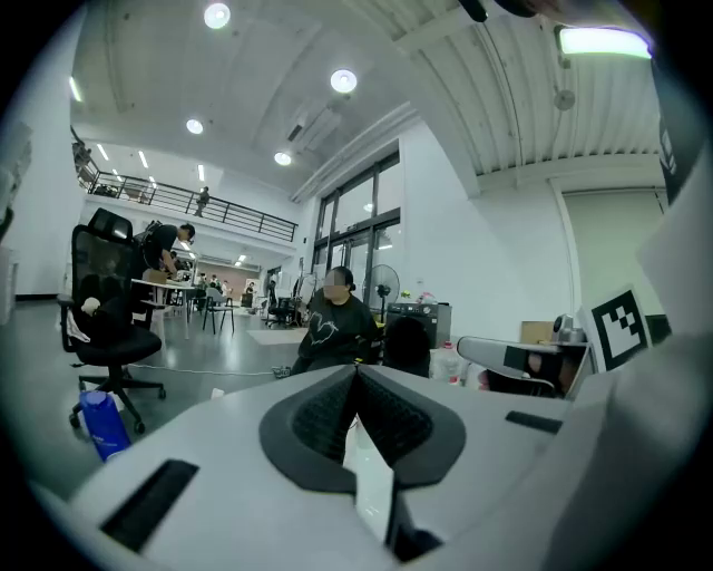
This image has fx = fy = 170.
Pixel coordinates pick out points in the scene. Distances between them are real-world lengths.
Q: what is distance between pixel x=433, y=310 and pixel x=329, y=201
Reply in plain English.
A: The distance from pixel x=433, y=310 to pixel x=329, y=201 is 555 centimeters.
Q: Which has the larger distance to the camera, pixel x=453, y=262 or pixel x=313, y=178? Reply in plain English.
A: Comparing pixel x=313, y=178 and pixel x=453, y=262, the more distant object is pixel x=313, y=178.
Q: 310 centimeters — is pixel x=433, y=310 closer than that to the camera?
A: Yep.
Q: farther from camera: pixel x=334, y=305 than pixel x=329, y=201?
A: Nope.
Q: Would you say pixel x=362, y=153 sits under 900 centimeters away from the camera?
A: Yep.
